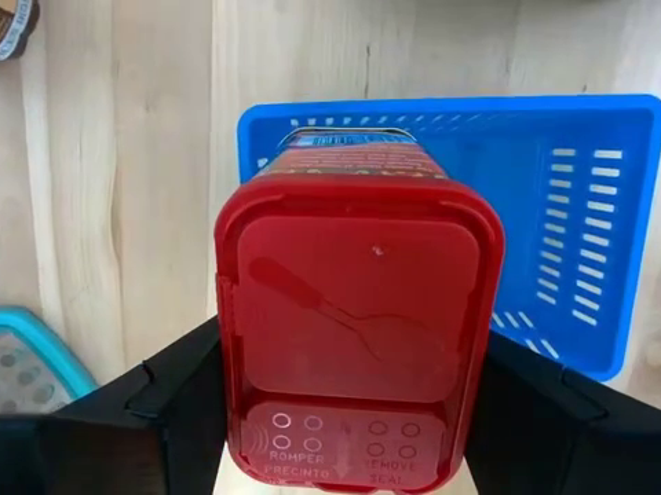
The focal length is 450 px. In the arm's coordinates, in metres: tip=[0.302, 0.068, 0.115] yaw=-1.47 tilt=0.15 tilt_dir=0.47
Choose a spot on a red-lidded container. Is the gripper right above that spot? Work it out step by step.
Red-lidded container: at (360, 241)
Where the gripper would land: (335, 329)
Offset right in the picture: about 0.002 m
Offset up in the picture: about 0.028 m
Picture right, in the arm's axes = (cos(yaw), sin(yaw)) = (cos(-1.47), sin(-1.47)) = (0.101, -0.995)
Picture up, in the arm's axes = (-sin(yaw), cos(yaw)) = (0.995, 0.101)
Move = offset right * picture right + offset up * picture up = 0.002 * (0.101, -0.995) + 0.028 * (0.995, 0.101) = (0.028, 0.001) m
New position = tip + move = (0.302, 0.068) + (0.028, 0.001) = (0.330, 0.069) m
Distance to move = sqrt(0.028^2 + 0.001^2) = 0.028 m
Lined up (within 0.02 m)? 0.028 >= 0.02, so no
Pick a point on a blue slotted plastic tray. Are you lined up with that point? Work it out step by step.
Blue slotted plastic tray: at (555, 156)
Where the gripper would land: (335, 329)
Offset right in the picture: about 0.105 m
Offset up in the picture: about 0.042 m
Picture right, in the arm's axes = (cos(yaw), sin(yaw)) = (cos(-1.47), sin(-1.47)) = (0.101, -0.995)
Picture up, in the arm's axes = (-sin(yaw), cos(yaw)) = (0.995, 0.101)
Move = offset right * picture right + offset up * picture up = 0.105 * (0.101, -0.995) + 0.042 * (0.995, 0.101) = (0.052, -0.100) m
New position = tip + move = (0.302, 0.068) + (0.052, -0.100) = (0.354, -0.032) m
Distance to move = sqrt(0.052^2 + (-0.100)^2) = 0.113 m
Lined up (within 0.02 m)? 0.113 >= 0.02, so no
